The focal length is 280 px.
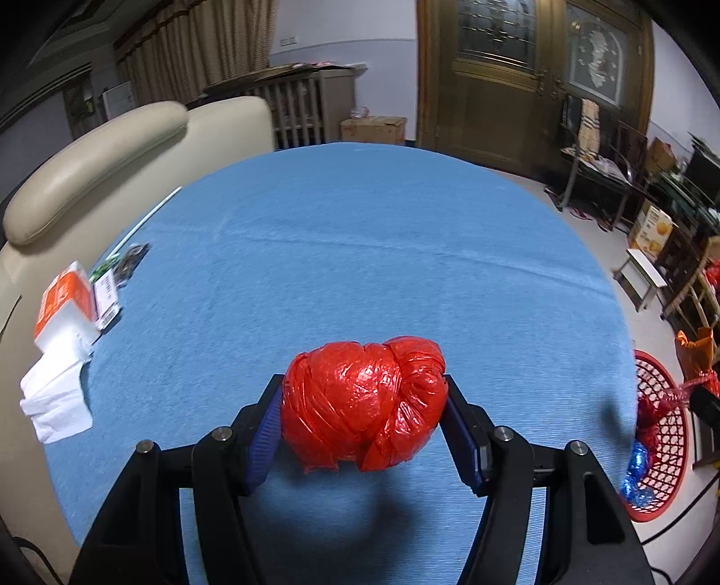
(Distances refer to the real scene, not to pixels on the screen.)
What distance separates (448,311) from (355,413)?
0.566 ft

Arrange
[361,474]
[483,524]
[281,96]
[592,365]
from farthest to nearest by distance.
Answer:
[281,96] > [592,365] > [361,474] > [483,524]

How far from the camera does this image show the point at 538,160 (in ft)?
6.12

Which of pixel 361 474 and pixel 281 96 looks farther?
pixel 281 96

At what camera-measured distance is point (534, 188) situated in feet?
6.11

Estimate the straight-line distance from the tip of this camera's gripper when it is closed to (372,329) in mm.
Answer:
102

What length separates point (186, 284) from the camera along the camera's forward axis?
0.930 feet

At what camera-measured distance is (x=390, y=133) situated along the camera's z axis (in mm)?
1793

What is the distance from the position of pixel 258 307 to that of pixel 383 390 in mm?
192

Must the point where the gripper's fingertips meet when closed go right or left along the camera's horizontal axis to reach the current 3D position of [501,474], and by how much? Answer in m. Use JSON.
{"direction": "right", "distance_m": 0.038}

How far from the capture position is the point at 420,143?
215.3 cm

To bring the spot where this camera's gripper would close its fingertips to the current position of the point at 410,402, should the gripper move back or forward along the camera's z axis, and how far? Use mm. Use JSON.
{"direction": "back", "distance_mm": 37}

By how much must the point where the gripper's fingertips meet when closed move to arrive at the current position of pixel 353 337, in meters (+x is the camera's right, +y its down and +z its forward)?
(-0.004, -0.011, 0.095)

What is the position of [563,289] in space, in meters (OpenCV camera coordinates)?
(0.231, -0.022, 0.250)

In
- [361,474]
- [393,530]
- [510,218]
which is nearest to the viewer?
[393,530]

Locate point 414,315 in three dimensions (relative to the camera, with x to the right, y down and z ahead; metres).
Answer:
(0.049, 0.006, 0.238)

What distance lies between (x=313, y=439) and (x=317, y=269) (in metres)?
0.21

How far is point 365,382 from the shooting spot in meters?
0.10

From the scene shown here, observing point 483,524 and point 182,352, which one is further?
point 182,352

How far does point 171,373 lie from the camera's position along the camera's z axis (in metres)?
0.20

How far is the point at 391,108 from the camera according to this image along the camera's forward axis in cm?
198.3

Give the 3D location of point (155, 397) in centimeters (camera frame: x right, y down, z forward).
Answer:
(-18.2, 7.9, 18.8)

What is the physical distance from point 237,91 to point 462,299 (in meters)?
2.38

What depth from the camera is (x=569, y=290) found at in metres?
0.25

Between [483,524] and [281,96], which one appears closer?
[483,524]

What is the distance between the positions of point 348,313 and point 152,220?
49.2 cm

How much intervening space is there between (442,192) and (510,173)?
2368 mm
